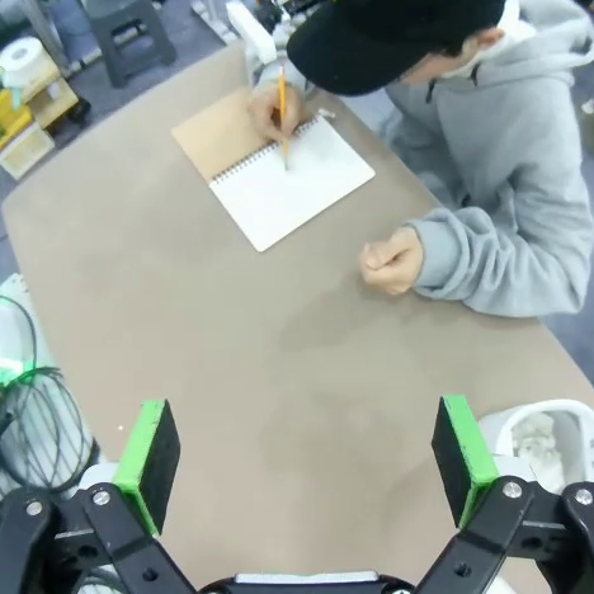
the depth at the thin white lined paper sheet @ 270,201? Round it. -> 0.65 meters.
how long the thin white lined paper sheet @ 270,201 is? Round it. -> 0.21 meters.
Between the basket @ 33,144 and the thin white lined paper sheet @ 270,201, how far is it? Round it. -> 1.68 meters.
